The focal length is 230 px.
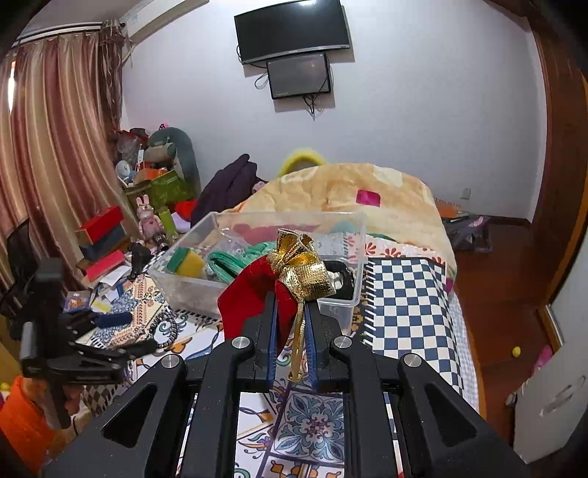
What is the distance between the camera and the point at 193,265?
0.242m

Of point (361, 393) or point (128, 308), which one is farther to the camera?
point (128, 308)

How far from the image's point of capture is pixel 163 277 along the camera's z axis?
244mm

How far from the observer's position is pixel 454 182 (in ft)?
4.324

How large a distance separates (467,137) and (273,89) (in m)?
1.406

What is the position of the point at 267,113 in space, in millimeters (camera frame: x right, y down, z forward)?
(-135, -914, 1400)

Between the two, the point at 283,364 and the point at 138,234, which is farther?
the point at 138,234

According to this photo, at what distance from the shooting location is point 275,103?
4.432 ft

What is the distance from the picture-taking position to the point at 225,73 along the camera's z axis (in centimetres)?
127.0

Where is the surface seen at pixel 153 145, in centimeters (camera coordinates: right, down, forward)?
(-112.8, -83.1, 155.7)

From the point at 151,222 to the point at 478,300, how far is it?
1.766m

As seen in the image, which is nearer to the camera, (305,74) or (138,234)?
(305,74)

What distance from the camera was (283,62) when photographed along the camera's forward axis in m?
1.111

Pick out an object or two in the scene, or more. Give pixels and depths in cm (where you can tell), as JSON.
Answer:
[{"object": "red velvet pouch", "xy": [249, 293], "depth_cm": 14.1}, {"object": "clear plastic bin", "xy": [205, 290]}, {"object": "gold ribbon bow", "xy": [301, 268], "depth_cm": 11.2}]

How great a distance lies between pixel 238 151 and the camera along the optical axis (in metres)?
1.609

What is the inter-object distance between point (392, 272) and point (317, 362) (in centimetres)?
25.7

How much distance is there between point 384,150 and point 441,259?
1.322 metres

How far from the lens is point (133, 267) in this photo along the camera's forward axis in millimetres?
709
